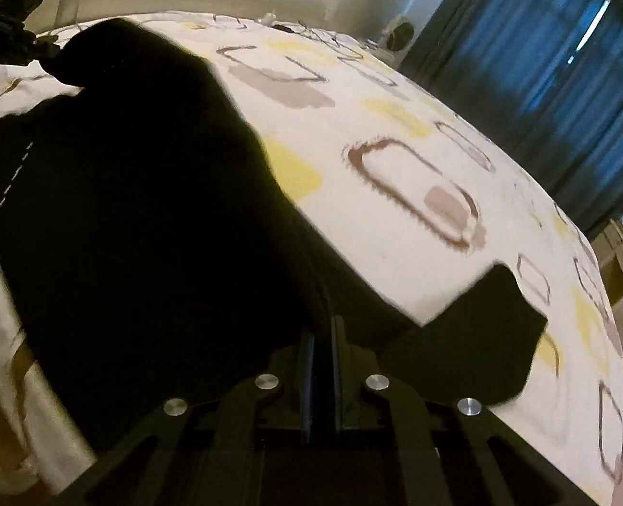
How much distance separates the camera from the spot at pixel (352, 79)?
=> The camera is 0.773 m from the spot at pixel (352, 79).
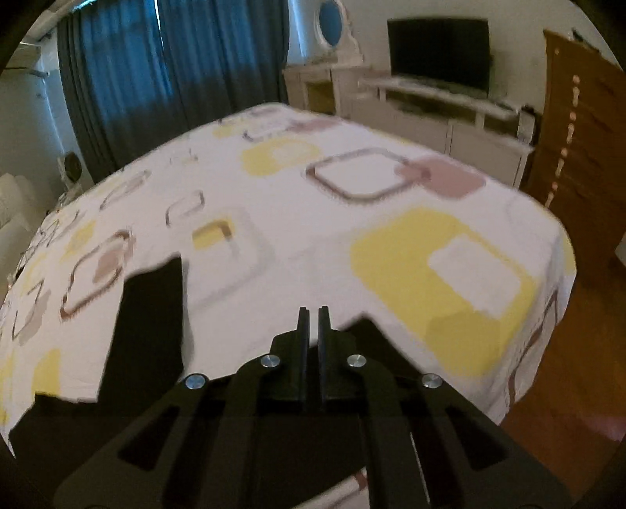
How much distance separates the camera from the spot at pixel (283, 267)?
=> The camera is 0.323 m from the spot at pixel (283, 267).
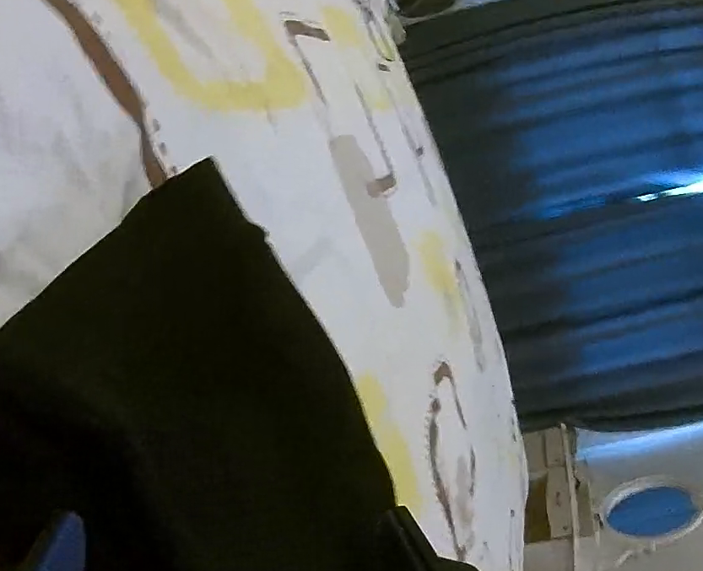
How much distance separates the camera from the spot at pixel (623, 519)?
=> The camera is 2.787 m from the spot at pixel (623, 519).
